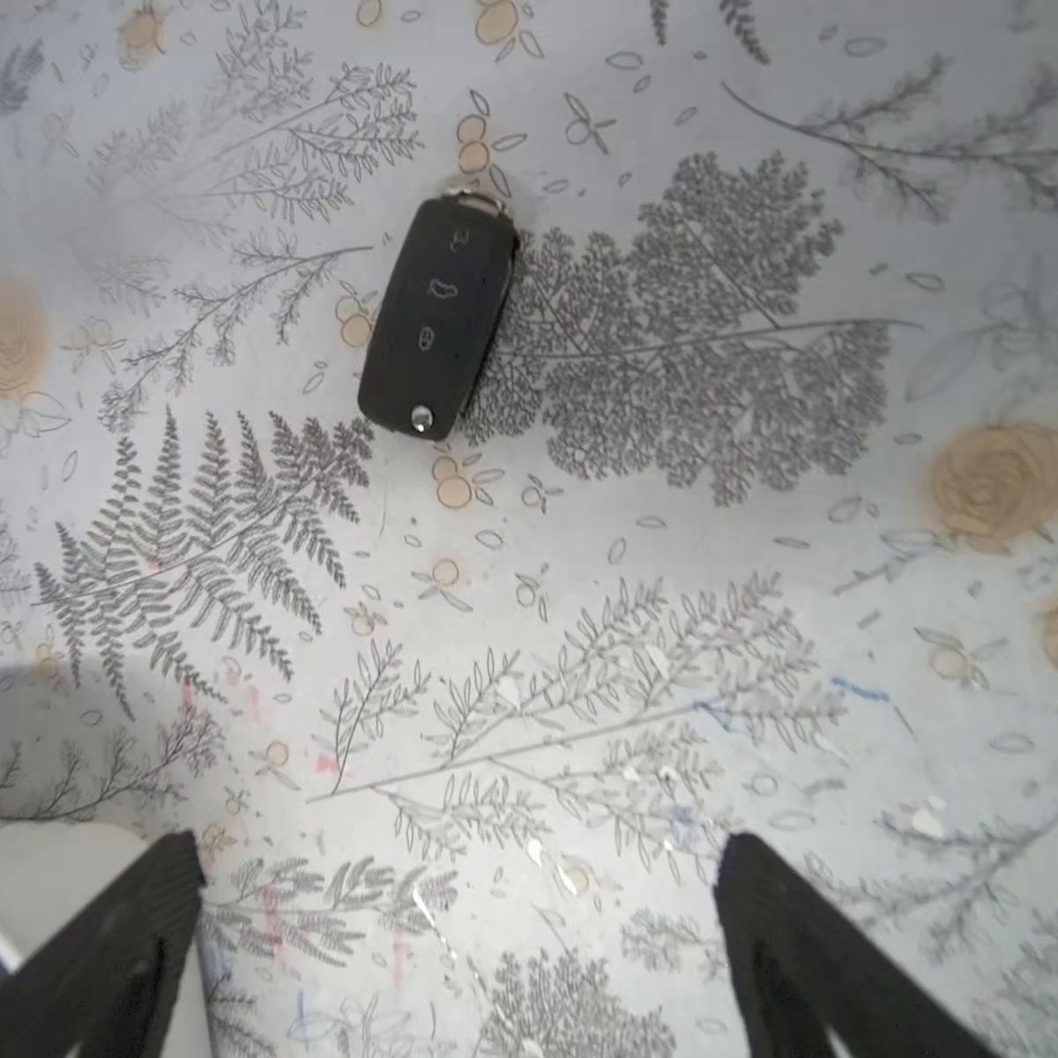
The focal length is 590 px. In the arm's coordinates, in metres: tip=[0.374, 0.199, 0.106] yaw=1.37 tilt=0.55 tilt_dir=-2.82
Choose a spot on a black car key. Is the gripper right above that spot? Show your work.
Black car key: at (441, 315)
Going straight down, the gripper lands at: (546, 707)
Offset right in the image: about -0.028 m
Offset up in the image: about 0.109 m
Image right, in the arm's axes = (cos(yaw), sin(yaw)) = (cos(1.37), sin(1.37)) = (0.199, 0.980)
Image up, in the arm's axes = (-sin(yaw), cos(yaw)) = (-0.980, 0.199)
Move = offset right * image right + offset up * image up = -0.028 * (0.199, 0.980) + 0.109 * (-0.980, 0.199) = (-0.112, -0.006) m
Target = tip + move = (0.374, 0.199) + (-0.112, -0.006) = (0.262, 0.193) m
Length of the move = sqrt((-0.112)^2 + (-0.006)^2) = 0.112 m
Lined up (within 0.02 m)? 0.112 >= 0.02, so no
